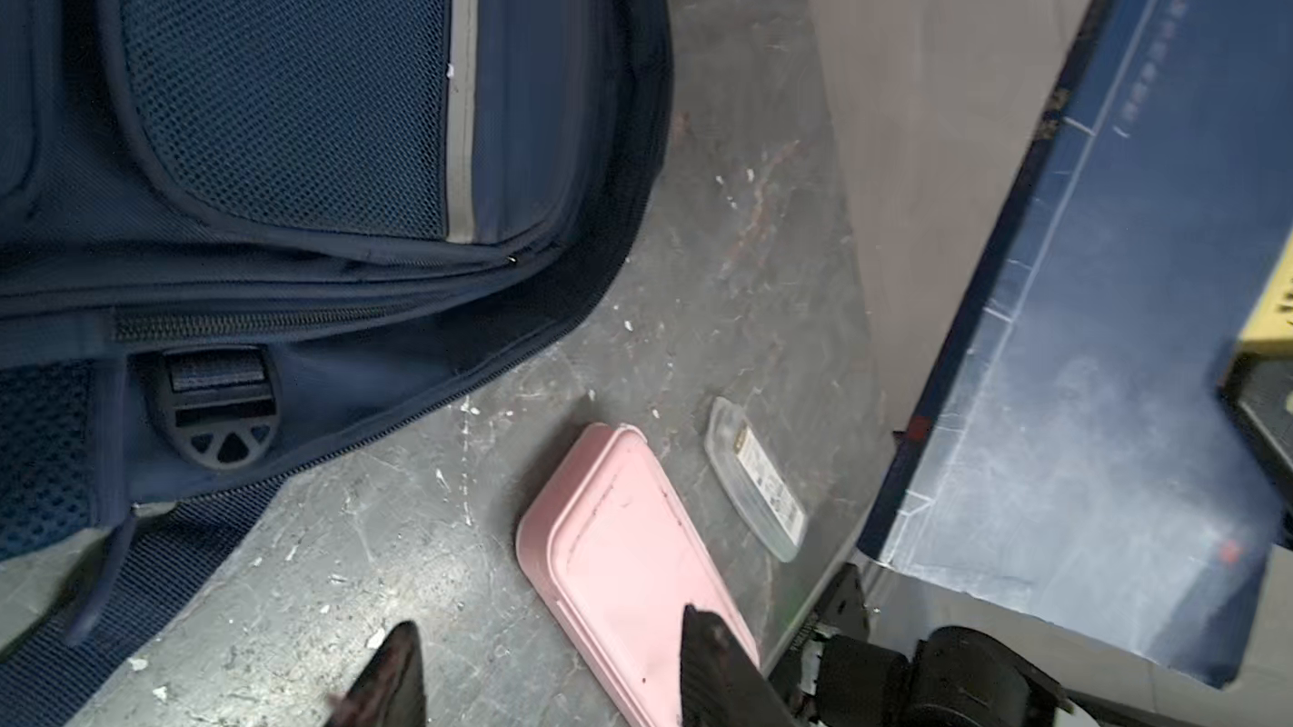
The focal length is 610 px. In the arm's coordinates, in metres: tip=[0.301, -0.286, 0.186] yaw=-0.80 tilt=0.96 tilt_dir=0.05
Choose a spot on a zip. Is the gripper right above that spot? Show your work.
Zip: pixel (215, 325)
Where the gripper would land: (224, 546)
Error right in the image ≈ -0.021 m
Error up in the image ≈ 0.063 m
Image right, in the arm's axes = (cos(yaw), sin(yaw)) = (cos(-0.80), sin(-0.80)) = (0.697, -0.717)
Image up, in the arm's axes = (-sin(yaw), cos(yaw)) = (0.717, 0.697)
Move = error right × image right + error up × image up = -0.021 × (0.697, -0.717) + 0.063 × (0.717, 0.697) = (0.031, 0.059) m
Goal = tip + move = (0.301, -0.286) + (0.031, 0.059) = (0.332, -0.227) m
Length of the move = √(0.031² + 0.059²) = 0.067 m
Lined up (within 0.02 m)? 0.067 ≥ 0.02, so no
